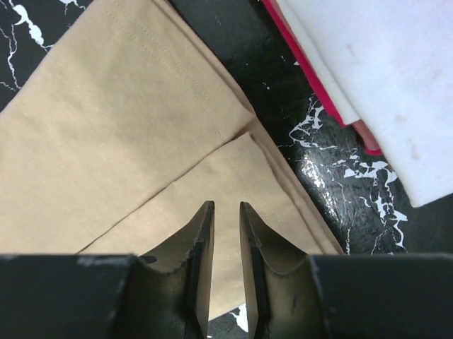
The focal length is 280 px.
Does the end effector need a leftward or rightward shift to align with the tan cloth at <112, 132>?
left
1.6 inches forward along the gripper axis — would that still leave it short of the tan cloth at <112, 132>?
Yes
